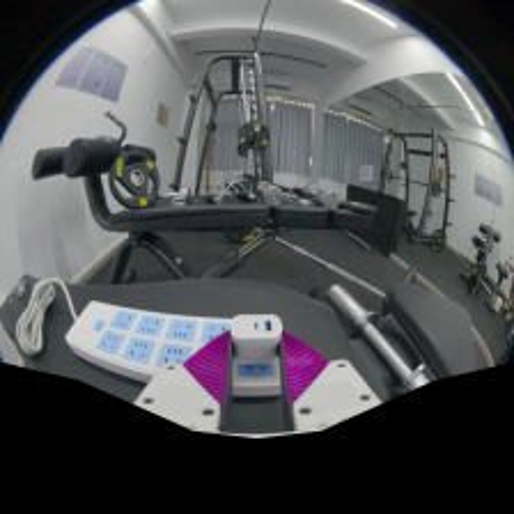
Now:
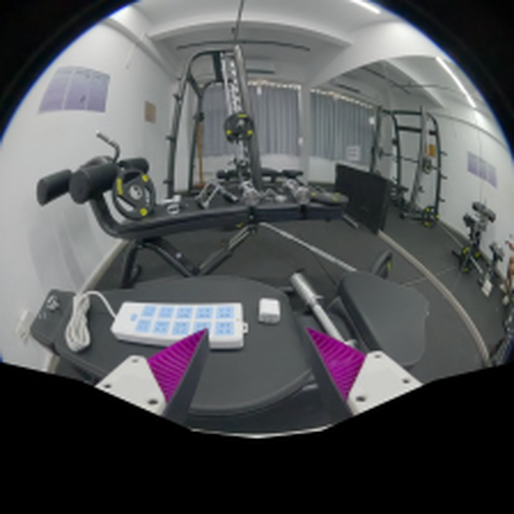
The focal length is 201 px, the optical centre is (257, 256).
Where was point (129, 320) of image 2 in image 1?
[92, 328]
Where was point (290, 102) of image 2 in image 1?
[302, 121]
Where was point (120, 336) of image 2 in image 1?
[76, 350]
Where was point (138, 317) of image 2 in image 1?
[106, 328]
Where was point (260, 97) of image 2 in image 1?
[273, 114]
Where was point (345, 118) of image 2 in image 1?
[356, 140]
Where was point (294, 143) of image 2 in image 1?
[304, 163]
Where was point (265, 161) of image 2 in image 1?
[275, 178]
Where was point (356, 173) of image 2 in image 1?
[368, 193]
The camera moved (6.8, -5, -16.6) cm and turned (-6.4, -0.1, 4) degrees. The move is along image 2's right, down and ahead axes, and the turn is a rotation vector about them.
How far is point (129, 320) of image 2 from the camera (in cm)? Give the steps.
Match in image 1: (92, 328)
Lens distortion: too large to triangulate
Depth ≈ 36.3 cm
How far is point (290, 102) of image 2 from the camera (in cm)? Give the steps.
Match in image 1: (302, 121)
Lens distortion: too large to triangulate
Depth ≈ 365.4 cm
